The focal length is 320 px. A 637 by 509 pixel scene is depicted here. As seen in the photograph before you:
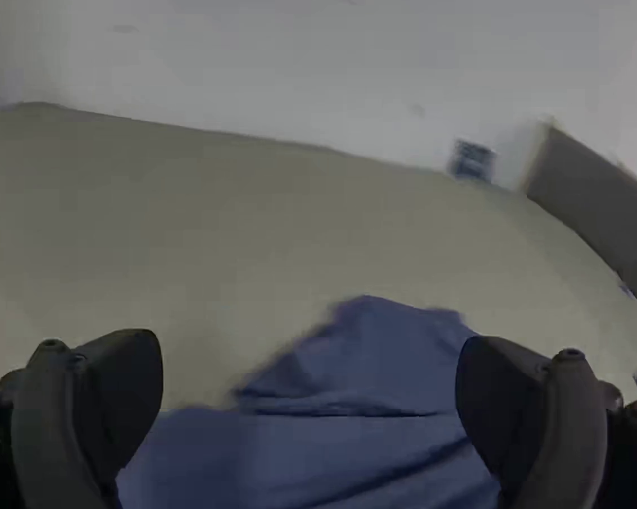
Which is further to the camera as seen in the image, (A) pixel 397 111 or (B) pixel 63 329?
(A) pixel 397 111

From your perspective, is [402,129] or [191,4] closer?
[191,4]

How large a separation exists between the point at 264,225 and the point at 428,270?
326 millimetres

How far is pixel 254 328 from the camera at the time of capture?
406 millimetres

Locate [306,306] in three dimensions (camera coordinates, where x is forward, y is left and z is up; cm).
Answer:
(45.8, 1.7, -7.5)

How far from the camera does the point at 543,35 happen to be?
78.9 centimetres

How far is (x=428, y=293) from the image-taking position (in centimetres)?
54.8

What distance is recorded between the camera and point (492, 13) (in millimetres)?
740

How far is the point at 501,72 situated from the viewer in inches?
34.78

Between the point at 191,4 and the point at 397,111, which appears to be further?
the point at 397,111

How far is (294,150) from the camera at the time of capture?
2.976ft

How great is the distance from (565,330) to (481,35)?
3.028 feet

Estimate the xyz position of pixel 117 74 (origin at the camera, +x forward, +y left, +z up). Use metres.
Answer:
(0.734, 0.621, 0.523)

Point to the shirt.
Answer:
(319, 446)

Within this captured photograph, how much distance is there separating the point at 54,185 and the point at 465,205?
3.455 ft

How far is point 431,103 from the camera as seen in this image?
94.3cm

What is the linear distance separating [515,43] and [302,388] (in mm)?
1226

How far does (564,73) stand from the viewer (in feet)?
2.925
